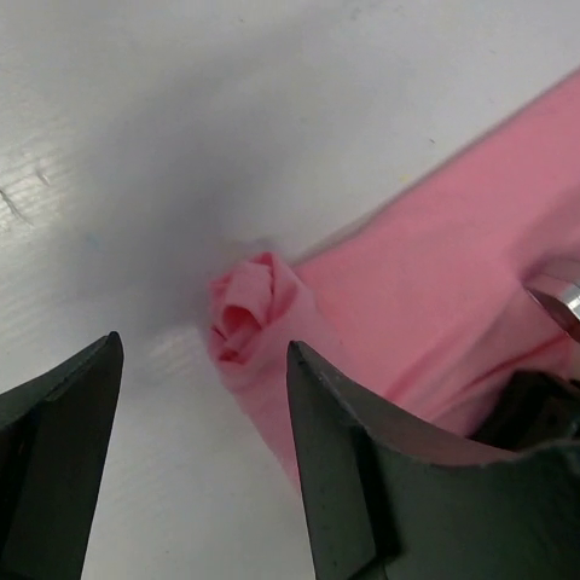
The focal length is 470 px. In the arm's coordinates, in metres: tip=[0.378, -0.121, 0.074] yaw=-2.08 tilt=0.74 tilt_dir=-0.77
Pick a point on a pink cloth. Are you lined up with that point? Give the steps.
Pink cloth: pixel (418, 307)
Going straight down, the gripper lands at: (176, 309)
Gap right in the image ≈ 0.121 m
Gap up in the image ≈ -0.003 m
Image right, in the arm's axes = (cos(yaw), sin(yaw)) = (cos(-2.08), sin(-2.08)) = (-0.487, -0.873)
Image up, in the arm's axes = (-sin(yaw), cos(yaw)) = (0.873, -0.487)
Move = gap right × image right + gap up × image up = 0.121 × (-0.487, -0.873) + (-0.003) × (0.873, -0.487) = (-0.062, -0.104) m
New position = tip + move = (0.378, -0.121) + (-0.062, -0.104) = (0.316, -0.225) m
Length of the move = √((-0.062)² + (-0.104)²) = 0.121 m
Lined up (within 0.02 m)? 0.121 ≥ 0.02, so no
